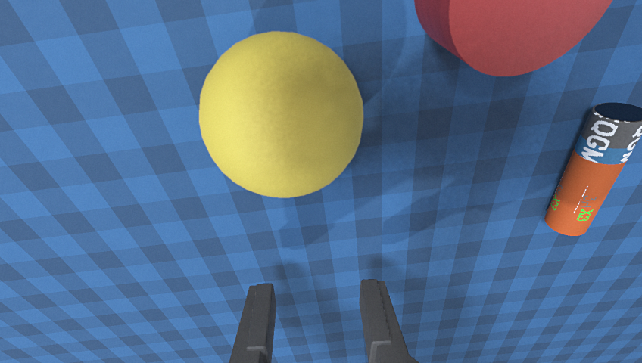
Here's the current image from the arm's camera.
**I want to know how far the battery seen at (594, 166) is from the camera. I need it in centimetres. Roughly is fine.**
Approx. 10 centimetres

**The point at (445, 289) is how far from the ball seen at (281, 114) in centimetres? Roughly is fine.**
Approx. 15 centimetres

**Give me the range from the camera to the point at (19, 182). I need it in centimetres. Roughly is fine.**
Approx. 11 centimetres

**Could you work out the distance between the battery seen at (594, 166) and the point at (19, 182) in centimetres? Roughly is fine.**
Approx. 20 centimetres

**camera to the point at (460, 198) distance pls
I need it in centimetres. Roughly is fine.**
Approx. 13 centimetres

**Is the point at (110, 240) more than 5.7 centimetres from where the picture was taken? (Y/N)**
Y

